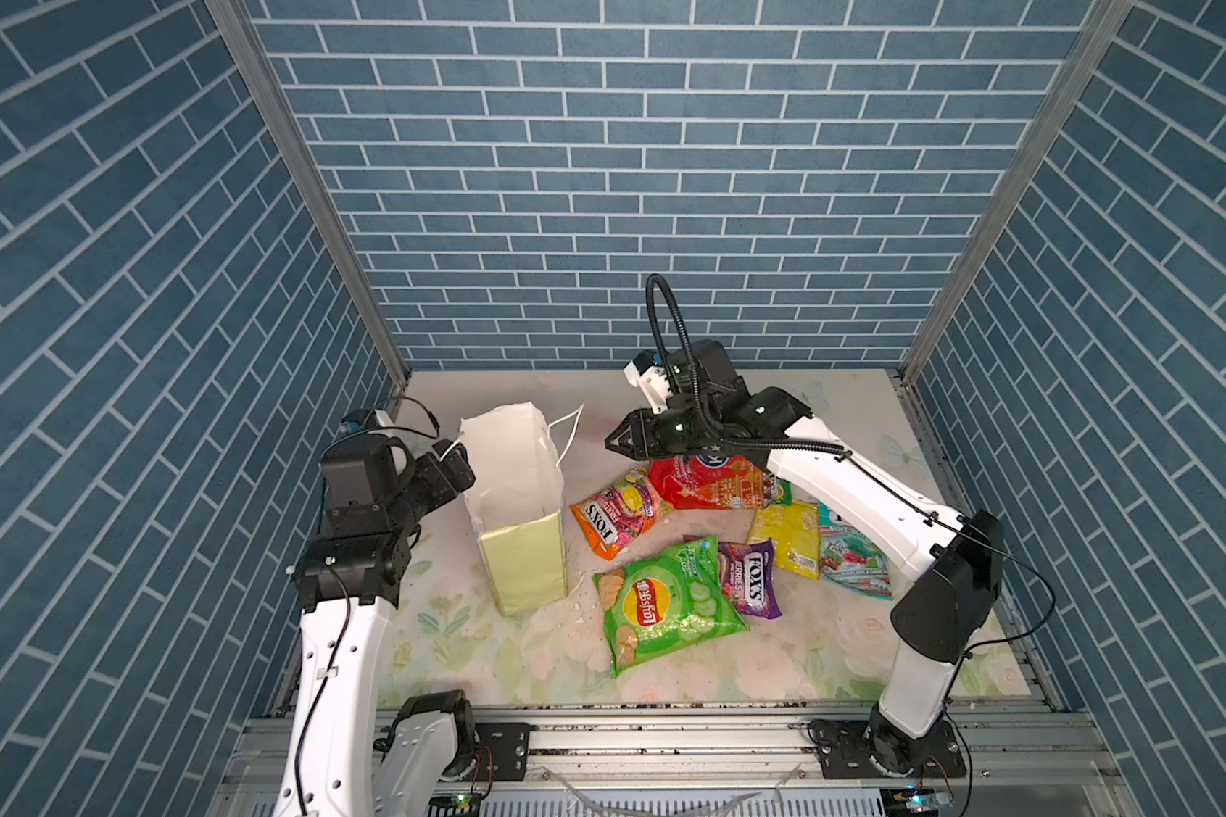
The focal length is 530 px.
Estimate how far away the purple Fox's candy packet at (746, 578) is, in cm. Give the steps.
Endpoints: (717, 578), (774, 578)
Real span: about 9.6 cm
Span in the image = 774 - 717 = 57 px
Depth = focal length * real span / span in the image = 530 * 9.6 / 57 = 89.3 cm
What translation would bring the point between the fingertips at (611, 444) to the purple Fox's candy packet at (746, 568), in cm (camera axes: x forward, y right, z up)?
10.7, 21.8, -21.0
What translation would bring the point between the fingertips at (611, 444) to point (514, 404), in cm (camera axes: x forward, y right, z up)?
4.9, -15.2, 5.9
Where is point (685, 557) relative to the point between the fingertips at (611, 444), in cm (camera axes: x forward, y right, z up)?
8.7, 11.6, -18.7
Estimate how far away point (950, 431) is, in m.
1.128
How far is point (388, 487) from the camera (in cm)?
54.5
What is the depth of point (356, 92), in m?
0.816
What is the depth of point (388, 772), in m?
0.537
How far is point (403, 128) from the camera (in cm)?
85.7
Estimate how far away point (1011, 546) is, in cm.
94.9
